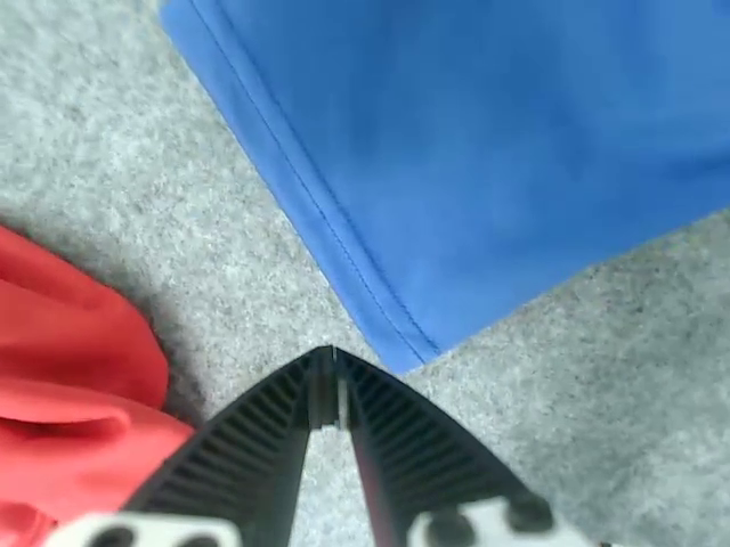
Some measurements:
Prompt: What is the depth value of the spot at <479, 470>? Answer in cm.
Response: about 8.9 cm

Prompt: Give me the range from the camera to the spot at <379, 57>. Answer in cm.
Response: about 17.4 cm

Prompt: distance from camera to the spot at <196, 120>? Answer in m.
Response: about 0.185 m

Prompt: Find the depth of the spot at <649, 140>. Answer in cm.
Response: about 17.9 cm

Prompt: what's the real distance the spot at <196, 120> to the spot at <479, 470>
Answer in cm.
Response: about 15.3 cm

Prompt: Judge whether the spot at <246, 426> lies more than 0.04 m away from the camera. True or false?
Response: true

